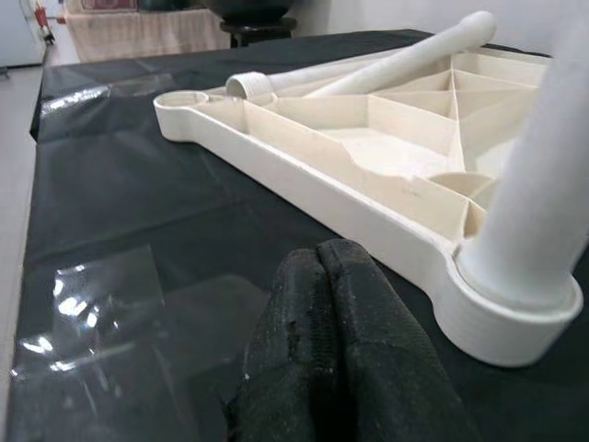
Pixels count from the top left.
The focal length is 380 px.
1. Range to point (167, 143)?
approx. 14.5 in
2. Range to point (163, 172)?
approx. 12.5 in
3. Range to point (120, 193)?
approx. 11.4 in
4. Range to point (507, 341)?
approx. 6.4 in
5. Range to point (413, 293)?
approx. 8.0 in
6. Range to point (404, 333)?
approx. 2.5 in
